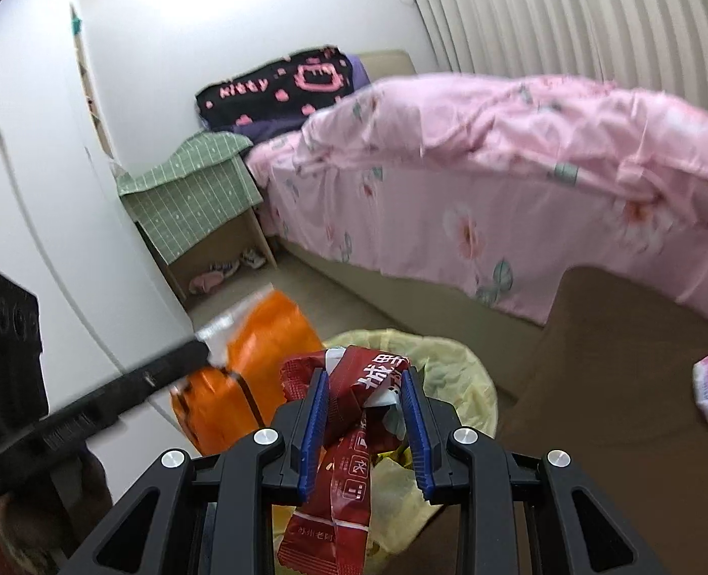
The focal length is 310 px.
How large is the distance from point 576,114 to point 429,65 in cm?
249.1

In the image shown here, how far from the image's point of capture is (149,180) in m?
1.161

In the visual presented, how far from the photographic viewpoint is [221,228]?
1.710 metres

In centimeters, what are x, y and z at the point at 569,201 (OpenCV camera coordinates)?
(29.0, -12.1, 33.9)

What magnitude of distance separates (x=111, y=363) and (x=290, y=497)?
59.1 centimetres

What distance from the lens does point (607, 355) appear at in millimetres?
197

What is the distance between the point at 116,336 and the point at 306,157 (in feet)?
2.510

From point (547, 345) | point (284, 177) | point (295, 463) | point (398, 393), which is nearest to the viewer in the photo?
point (295, 463)

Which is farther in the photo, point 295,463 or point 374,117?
point 374,117

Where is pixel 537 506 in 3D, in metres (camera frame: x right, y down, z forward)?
(0.046, 0.055, 0.054)

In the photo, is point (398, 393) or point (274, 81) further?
point (274, 81)

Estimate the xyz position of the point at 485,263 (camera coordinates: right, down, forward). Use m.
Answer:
(0.239, -0.045, 0.537)

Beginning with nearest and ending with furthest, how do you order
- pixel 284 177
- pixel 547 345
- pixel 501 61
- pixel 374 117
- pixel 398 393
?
pixel 398 393 → pixel 547 345 → pixel 374 117 → pixel 284 177 → pixel 501 61

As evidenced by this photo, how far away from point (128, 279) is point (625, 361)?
112.8 cm

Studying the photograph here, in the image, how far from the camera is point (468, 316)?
671mm

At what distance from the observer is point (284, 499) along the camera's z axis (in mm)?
63

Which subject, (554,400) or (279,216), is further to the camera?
(279,216)

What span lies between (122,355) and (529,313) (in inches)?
31.66

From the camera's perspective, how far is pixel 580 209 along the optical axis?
13.02 inches

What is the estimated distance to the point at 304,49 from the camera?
1.625 metres

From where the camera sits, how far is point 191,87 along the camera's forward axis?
139.0cm

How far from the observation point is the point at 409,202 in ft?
2.110

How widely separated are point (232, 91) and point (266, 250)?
38.79 inches
